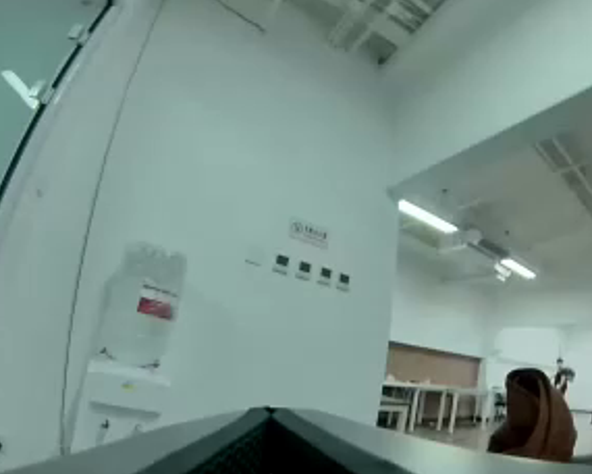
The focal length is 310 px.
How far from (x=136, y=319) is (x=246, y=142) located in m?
1.057

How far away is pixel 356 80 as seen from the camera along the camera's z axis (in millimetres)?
2189

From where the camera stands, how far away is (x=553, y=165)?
292.7 cm

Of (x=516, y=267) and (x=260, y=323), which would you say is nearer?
(x=260, y=323)

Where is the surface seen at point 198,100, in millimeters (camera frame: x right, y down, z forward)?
(-498, -720, 1533)

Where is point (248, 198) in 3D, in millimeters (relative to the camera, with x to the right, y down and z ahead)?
(-236, -194, 1545)

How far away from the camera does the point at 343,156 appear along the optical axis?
1.923m

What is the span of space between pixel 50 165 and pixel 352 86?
1932mm

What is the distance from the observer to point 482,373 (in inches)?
198.45

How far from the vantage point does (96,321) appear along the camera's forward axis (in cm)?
108.5

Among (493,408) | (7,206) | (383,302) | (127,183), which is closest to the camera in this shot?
(7,206)

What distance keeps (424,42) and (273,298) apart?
7.032 feet

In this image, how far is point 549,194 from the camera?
3442 millimetres

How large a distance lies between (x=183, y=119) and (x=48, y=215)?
0.781 m

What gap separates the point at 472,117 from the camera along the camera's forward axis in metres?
1.607

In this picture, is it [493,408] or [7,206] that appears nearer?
[7,206]

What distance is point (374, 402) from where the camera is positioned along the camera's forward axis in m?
1.636

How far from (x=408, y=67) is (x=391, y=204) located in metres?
1.152

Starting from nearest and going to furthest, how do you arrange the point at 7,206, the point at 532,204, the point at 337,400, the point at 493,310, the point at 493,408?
the point at 7,206 < the point at 337,400 < the point at 532,204 < the point at 493,408 < the point at 493,310

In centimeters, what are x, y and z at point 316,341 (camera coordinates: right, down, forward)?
(11.1, 53.5, 154.8)

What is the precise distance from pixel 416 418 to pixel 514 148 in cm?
442.4

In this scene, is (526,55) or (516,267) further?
(516,267)

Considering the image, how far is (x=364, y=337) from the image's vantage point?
1.694 metres
